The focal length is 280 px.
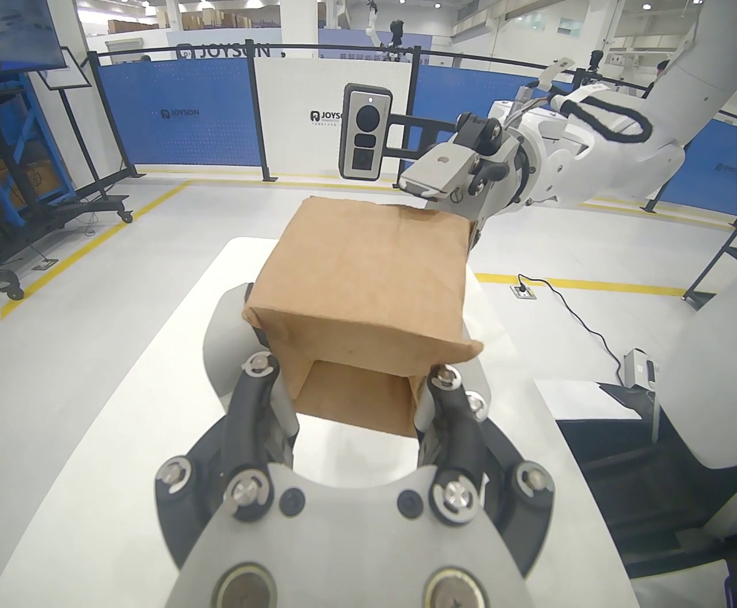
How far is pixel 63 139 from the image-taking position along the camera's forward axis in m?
2.093

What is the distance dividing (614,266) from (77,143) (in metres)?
4.514

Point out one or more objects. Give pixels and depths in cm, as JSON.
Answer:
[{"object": "carton", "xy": [362, 277], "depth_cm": 9.9}]

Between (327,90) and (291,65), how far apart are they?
0.357 meters

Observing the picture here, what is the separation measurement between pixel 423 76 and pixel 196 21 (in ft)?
10.611

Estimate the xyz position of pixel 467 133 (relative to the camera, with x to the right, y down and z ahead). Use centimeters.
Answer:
(6.6, -10.0, 15.4)

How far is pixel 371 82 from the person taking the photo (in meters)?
2.338

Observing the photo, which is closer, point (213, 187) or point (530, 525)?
point (530, 525)

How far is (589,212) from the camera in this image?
2.705 m

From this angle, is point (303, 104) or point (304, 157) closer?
point (303, 104)

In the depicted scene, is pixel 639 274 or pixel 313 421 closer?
pixel 313 421

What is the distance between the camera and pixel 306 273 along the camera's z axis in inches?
3.93

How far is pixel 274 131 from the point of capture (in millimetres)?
2639

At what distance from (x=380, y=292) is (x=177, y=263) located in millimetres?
1936

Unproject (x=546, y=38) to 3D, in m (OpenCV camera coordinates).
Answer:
(2.763, -3.848, 3.529)

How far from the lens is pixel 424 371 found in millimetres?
103

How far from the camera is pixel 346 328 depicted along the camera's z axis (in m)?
0.092

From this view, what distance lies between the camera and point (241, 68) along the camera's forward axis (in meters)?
2.287
